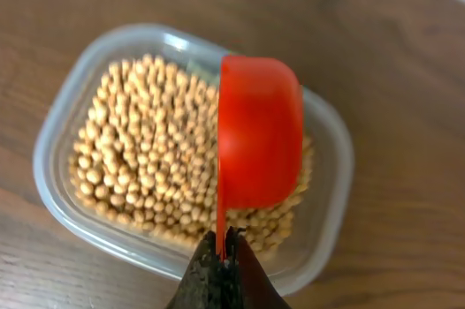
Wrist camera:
For the fingers to line up with the scoop, the hand should shift 15 millimeters right.
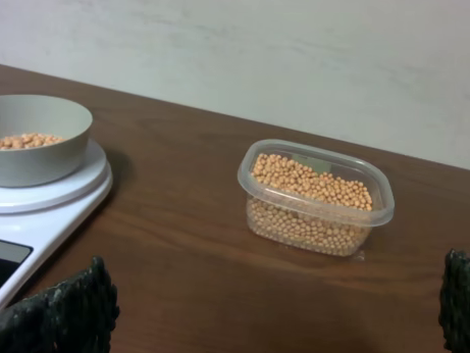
For the fingers to line up with the scale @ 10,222, the hand should shift 225 millimeters left.
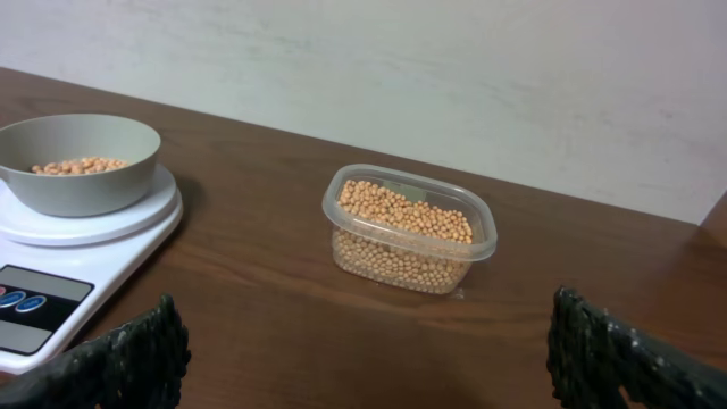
For the fingers to line up with the bowl @ 59,138, the hand should shift 279 millimeters left.
